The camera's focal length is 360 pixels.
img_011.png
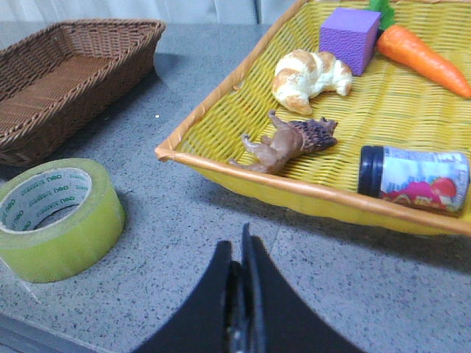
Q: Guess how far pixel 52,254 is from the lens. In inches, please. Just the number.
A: 11.4
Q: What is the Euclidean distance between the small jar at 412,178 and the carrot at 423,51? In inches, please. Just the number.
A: 9.3
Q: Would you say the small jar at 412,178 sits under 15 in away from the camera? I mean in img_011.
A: yes
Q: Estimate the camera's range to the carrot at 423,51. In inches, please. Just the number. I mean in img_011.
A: 17.5
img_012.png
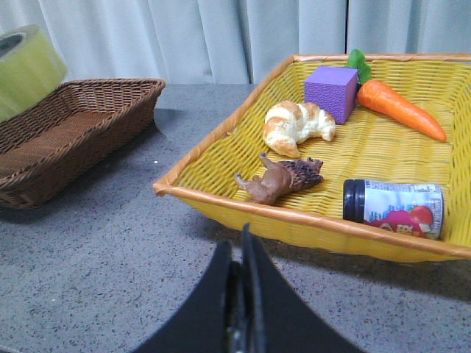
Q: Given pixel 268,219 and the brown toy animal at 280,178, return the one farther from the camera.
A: brown toy animal at 280,178
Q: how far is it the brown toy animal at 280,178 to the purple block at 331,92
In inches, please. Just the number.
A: 7.3
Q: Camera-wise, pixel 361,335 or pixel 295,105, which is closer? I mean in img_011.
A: pixel 361,335
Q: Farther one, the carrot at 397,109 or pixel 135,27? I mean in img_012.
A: pixel 135,27
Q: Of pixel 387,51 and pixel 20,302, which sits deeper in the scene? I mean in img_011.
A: pixel 387,51
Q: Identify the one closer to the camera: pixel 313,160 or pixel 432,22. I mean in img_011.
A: pixel 313,160
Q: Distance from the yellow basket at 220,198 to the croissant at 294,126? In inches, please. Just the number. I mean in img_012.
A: 7.8
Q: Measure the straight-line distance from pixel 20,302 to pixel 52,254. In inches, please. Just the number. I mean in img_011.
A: 2.1
